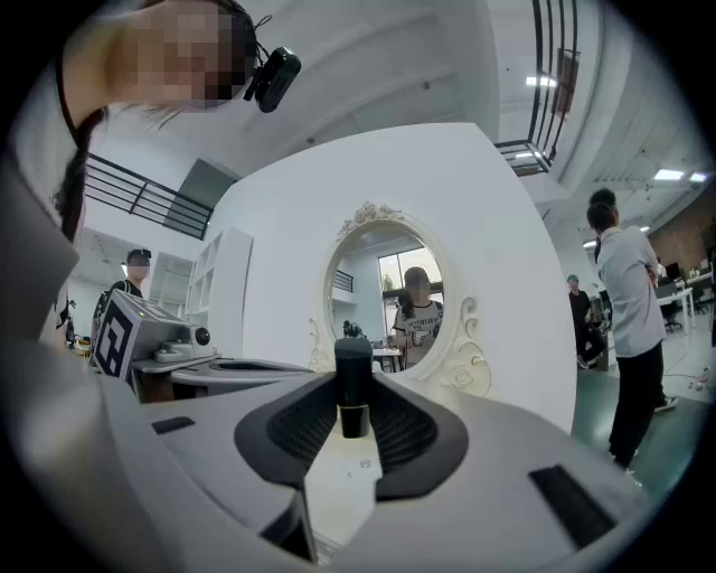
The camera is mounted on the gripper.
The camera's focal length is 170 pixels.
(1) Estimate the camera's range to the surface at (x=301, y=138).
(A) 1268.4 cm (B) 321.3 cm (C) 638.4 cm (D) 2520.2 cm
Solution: B
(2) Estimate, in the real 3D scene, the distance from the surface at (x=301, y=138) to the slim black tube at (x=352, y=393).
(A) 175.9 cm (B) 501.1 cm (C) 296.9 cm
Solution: B
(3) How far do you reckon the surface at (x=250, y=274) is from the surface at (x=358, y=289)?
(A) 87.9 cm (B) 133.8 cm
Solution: A
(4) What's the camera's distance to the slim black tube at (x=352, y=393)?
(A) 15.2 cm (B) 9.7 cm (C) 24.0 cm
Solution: B
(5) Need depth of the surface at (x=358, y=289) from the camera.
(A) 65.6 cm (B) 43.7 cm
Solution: A
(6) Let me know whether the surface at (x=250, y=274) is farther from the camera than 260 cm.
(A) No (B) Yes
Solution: A
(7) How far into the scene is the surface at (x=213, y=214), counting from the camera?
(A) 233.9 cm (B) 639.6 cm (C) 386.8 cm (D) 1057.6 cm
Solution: A
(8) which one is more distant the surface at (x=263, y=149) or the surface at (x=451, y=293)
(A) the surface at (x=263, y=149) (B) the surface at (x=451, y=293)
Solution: A
